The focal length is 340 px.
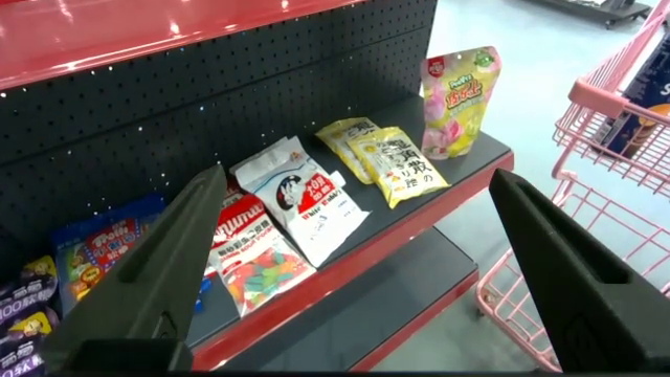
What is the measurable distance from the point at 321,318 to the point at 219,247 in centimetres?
45.2

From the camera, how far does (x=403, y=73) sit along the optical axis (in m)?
0.799

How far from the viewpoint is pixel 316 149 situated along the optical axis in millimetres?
712

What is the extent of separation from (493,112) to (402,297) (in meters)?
1.412

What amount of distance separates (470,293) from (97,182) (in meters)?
0.971

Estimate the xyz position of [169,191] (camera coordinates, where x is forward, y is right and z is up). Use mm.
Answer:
(613, -296, 13)

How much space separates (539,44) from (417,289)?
234.9cm

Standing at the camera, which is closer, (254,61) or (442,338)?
(254,61)

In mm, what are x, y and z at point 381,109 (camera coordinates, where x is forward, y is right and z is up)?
(818, 116, 213)

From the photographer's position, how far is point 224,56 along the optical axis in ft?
1.758

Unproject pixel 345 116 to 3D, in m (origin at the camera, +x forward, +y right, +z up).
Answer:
(0.771, 0.028, 0.183)

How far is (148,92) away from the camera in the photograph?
501 millimetres

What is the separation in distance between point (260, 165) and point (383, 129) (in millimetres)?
280

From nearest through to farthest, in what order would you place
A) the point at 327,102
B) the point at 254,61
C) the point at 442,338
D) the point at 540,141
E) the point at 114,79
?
the point at 114,79 → the point at 254,61 → the point at 327,102 → the point at 442,338 → the point at 540,141

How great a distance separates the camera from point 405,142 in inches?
27.14

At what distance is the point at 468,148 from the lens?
700 millimetres

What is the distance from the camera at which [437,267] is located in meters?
0.962

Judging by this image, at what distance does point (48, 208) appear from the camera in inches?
20.15

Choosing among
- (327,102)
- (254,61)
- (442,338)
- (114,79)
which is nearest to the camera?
(114,79)

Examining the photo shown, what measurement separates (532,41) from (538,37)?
0.091 m

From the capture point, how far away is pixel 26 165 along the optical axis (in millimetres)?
464

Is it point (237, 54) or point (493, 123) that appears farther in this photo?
point (493, 123)

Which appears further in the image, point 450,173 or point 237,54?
point 450,173
